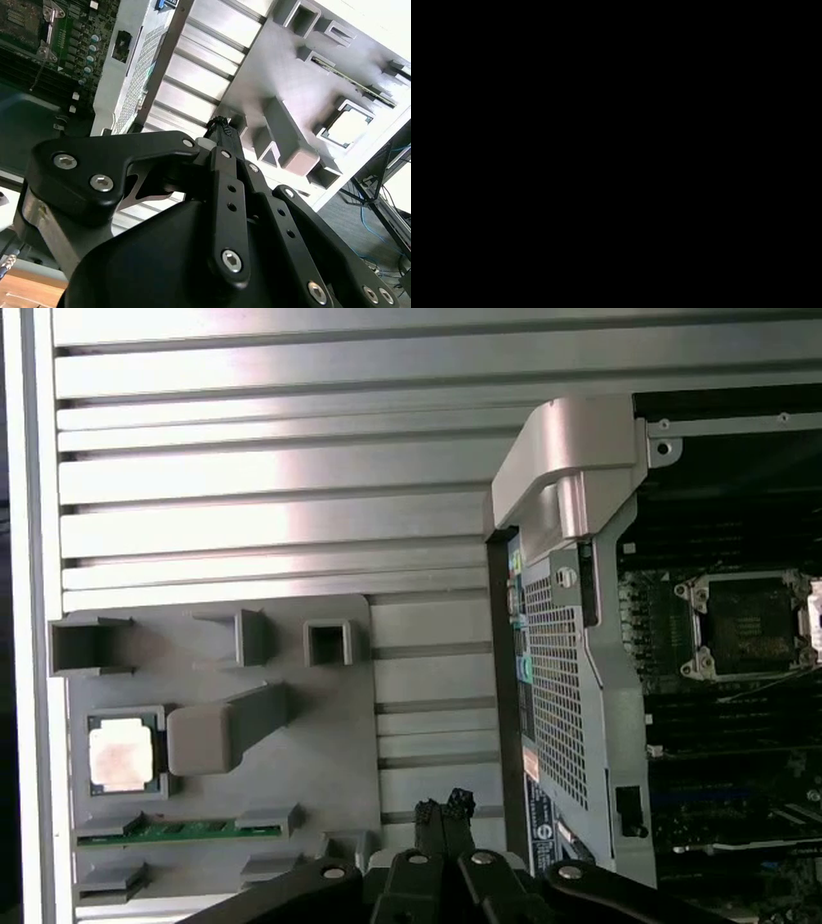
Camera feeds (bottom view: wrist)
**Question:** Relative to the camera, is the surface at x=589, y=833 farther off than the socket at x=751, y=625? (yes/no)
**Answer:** no

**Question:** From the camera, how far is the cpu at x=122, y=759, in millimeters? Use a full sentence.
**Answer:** Seen from the camera, the cpu at x=122, y=759 lies at a depth of 346 millimeters.

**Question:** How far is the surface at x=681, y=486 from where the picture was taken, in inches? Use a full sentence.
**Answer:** Measured from the camera, the surface at x=681, y=486 is 13.0 inches away.

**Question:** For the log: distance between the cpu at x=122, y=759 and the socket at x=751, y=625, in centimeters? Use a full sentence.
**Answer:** In the real scene, the cpu at x=122, y=759 and the socket at x=751, y=625 are separated by 44.5 centimeters, point to point.

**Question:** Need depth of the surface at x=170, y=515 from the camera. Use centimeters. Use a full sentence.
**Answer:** The camera sees the surface at x=170, y=515 at a depth of 37.3 centimeters.

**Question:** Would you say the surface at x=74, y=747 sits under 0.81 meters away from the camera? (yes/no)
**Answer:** yes

